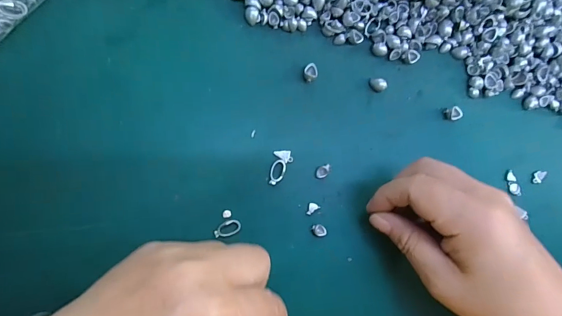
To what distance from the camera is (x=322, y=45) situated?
0.26m

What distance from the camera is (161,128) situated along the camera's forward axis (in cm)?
23.8

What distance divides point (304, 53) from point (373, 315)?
198 millimetres

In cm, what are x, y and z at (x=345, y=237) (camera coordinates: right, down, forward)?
(4.6, 5.8, 24.7)

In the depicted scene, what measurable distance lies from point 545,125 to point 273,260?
0.25 meters

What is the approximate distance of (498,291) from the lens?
0.579 ft

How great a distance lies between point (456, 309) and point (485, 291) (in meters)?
0.02

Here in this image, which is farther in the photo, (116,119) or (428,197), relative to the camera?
(116,119)

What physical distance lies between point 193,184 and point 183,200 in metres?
0.01

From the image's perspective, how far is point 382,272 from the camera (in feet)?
0.83

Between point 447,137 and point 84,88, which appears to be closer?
point 84,88

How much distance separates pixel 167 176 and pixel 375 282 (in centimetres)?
16.7

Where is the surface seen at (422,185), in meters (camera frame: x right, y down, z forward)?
(0.081, 0.016, 0.197)

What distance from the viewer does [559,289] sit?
7.28 inches

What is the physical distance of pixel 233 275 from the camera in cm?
16.7

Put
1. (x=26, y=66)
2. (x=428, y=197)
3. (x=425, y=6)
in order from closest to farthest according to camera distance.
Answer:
(x=428, y=197) < (x=26, y=66) < (x=425, y=6)

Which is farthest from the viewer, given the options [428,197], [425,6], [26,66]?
[425,6]

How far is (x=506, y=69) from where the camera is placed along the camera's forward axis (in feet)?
0.88

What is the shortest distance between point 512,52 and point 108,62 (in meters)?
0.30

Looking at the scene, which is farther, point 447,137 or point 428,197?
point 447,137

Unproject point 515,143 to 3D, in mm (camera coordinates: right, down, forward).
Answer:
(188, -11, 273)

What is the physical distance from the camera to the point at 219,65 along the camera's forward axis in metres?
0.24

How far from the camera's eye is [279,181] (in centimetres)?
24.2
